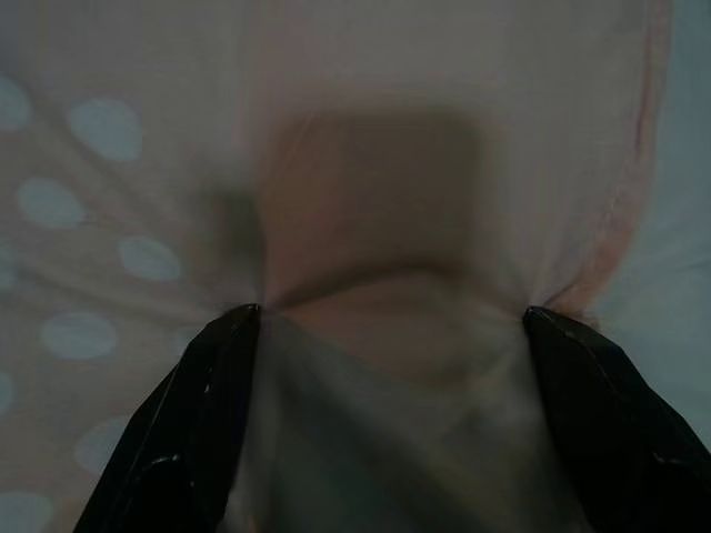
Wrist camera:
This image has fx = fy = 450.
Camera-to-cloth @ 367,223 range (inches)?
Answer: 4.0 inches.
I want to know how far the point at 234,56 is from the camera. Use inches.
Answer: 3.5 inches.
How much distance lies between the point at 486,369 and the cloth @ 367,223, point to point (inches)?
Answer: 1.7 inches.
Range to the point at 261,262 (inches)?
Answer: 3.9 inches.
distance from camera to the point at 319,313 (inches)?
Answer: 4.0 inches.
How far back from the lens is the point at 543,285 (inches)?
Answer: 4.3 inches.
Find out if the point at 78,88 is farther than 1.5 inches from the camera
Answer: Yes.
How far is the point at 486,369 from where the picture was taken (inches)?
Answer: 4.0 inches.
